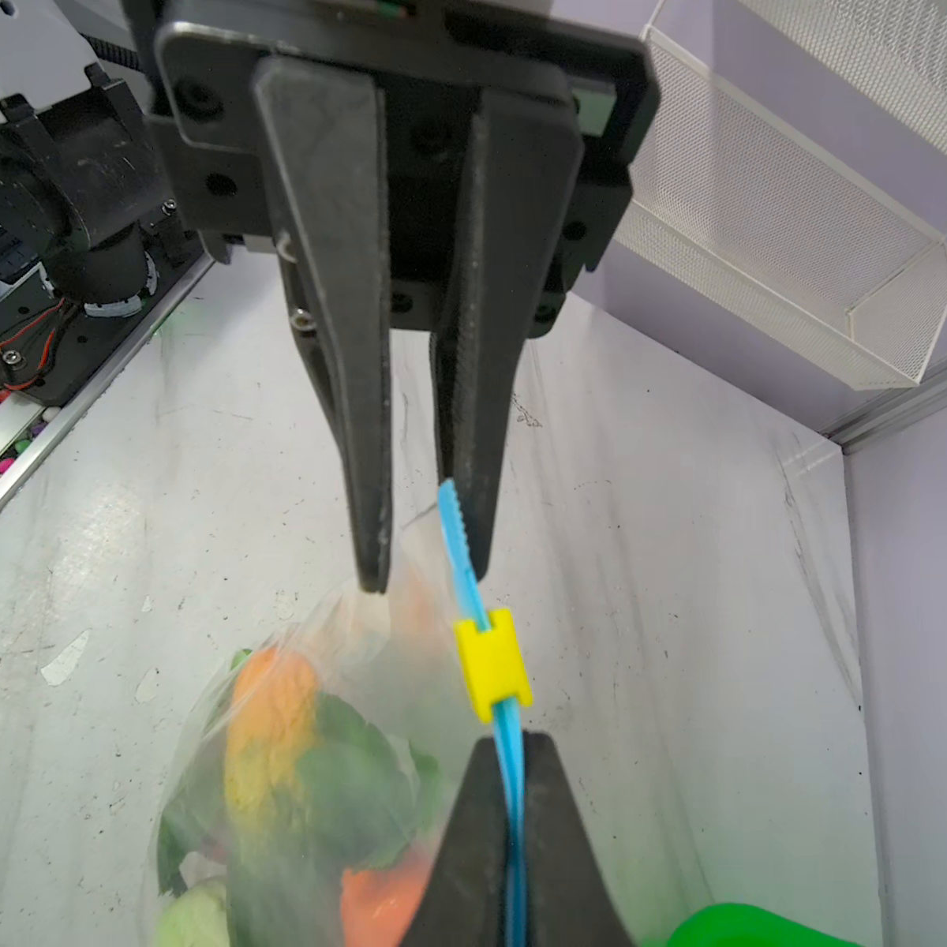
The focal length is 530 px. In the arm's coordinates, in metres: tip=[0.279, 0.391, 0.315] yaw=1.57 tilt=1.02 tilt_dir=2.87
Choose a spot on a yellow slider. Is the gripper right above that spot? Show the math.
Yellow slider: at (491, 664)
Where the gripper would land: (313, 764)
Error right in the picture ≈ -0.009 m (as if seen from straight overhead; perspective puts the point's pixel right of the landing spot)
Error up in the picture ≈ 0.013 m
Picture right, in the arm's axes = (cos(yaw), sin(yaw)) = (cos(1.57), sin(1.57)) = (0.001, 1.000)
Picture up, in the arm's axes = (-sin(yaw), cos(yaw)) = (-1.000, 0.001)
Move = error right × picture right + error up × picture up = -0.009 × (0.001, 1.000) + 0.013 × (-1.000, 0.001) = (-0.013, -0.009) m
Target = tip + move = (0.279, 0.391) + (-0.013, -0.009) = (0.266, 0.382) m
Length of the move = √((-0.013)² + (-0.009)²) = 0.016 m
Lined up (within 0.02 m)? 0.016 < 0.02, so yes
